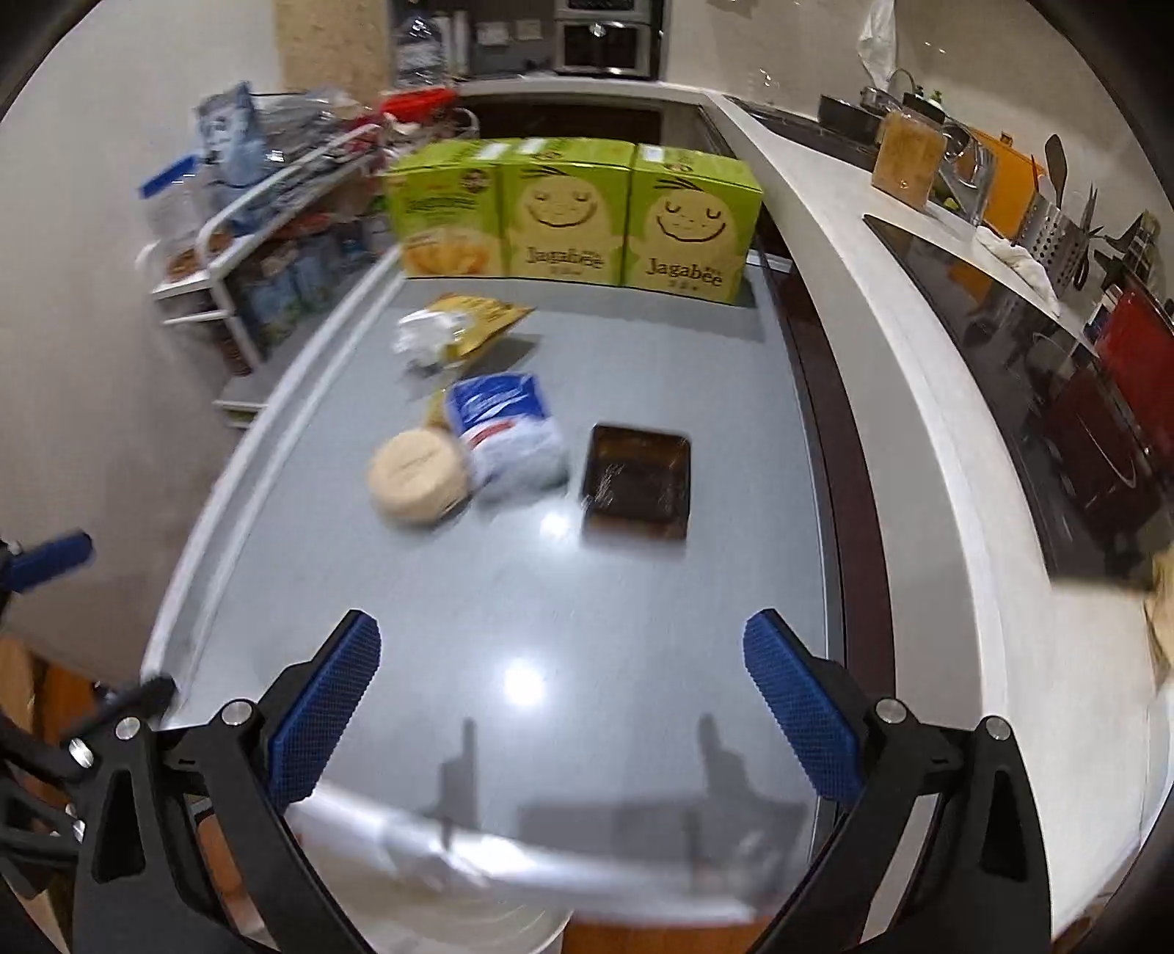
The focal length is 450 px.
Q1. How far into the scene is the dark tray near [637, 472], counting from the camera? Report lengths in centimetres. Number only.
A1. 24

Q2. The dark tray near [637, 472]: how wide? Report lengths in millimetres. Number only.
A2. 56

